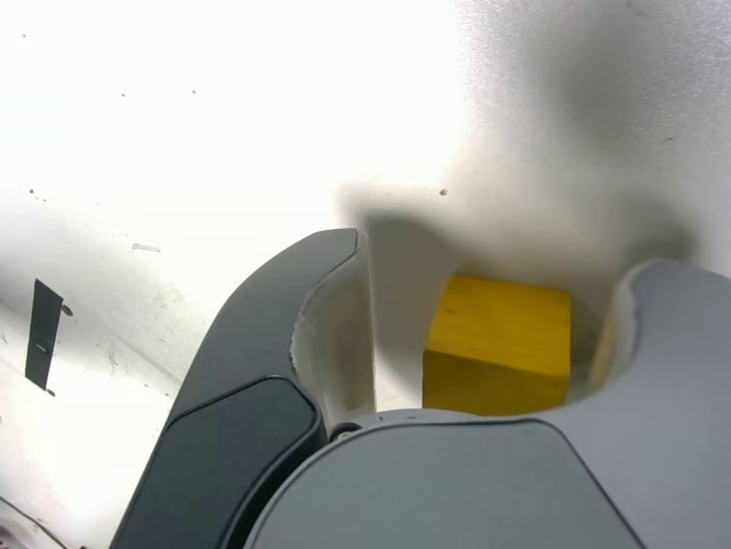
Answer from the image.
**Question:** Checking: how far is the spot at pixel column 39, row 357 from my camera right now in centimetres? A rough figure will do. Leave out the unit.
**Answer:** 33

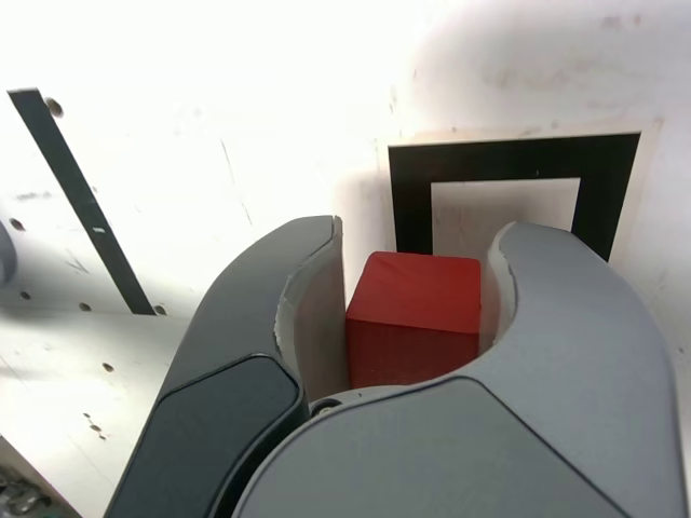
**Question:** Checking: how far is the spot at pixel column 286, row 147 from my camera right now in centimetres? A rough figure will do. Leave out the unit.
**Answer:** 20

